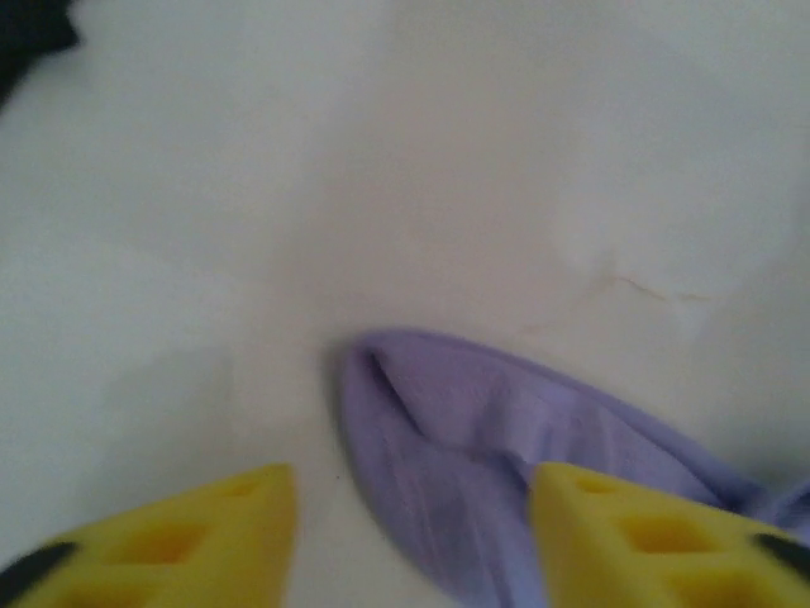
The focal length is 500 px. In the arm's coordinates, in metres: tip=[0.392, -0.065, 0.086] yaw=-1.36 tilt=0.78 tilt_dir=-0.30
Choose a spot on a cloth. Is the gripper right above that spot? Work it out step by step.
Cloth: pixel (451, 418)
Spot straight below the gripper: (318, 457)
Offset right in the picture ≈ 0.042 m
Offset up in the picture ≈ 0.011 m
Picture right, in the arm's axes = (cos(yaw), sin(yaw)) = (cos(-1.36), sin(-1.36)) = (0.209, -0.978)
Picture up, in the arm's axes = (-sin(yaw), cos(yaw)) = (0.978, 0.209)
Move = offset right * picture right + offset up * picture up = 0.042 * (0.209, -0.978) + 0.011 * (0.978, 0.209) = (0.020, -0.039) m
Goal = tip + move = (0.392, -0.065) + (0.020, -0.039) = (0.412, -0.104) m
Length of the move = sqrt(0.020^2 + (-0.039)^2) = 0.044 m
Lined up (within 0.02 m)? 0.044 >= 0.02, so no
